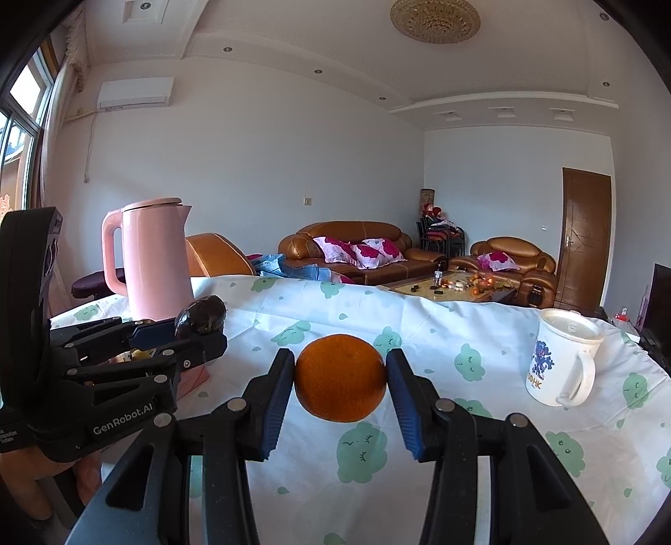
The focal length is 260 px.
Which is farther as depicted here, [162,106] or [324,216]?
[324,216]

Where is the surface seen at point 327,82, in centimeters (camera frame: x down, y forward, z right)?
(-275.7, 263.0, -14.9)

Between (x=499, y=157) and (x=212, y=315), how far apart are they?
4.599 metres

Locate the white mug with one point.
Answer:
(562, 361)

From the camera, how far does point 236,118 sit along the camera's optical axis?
2136 millimetres

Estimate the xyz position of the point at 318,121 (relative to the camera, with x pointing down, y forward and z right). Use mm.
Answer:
(-2133, 2774, -259)

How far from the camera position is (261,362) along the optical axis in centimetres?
31.7

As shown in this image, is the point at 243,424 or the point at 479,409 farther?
the point at 479,409

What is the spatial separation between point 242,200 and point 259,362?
2.539 m

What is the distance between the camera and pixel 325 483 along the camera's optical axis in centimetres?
15.4

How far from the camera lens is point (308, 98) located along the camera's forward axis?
258.6 cm

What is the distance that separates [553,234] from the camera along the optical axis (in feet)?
9.143

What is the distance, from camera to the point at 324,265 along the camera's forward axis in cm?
238.1

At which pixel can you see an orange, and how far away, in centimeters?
[341,377], 10.9 centimeters

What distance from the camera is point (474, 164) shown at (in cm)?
355.7

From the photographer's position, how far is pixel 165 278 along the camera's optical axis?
1.210 feet

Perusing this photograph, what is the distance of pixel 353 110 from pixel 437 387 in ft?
12.662

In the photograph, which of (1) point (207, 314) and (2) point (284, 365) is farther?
(1) point (207, 314)

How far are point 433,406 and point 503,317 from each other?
1.130 ft
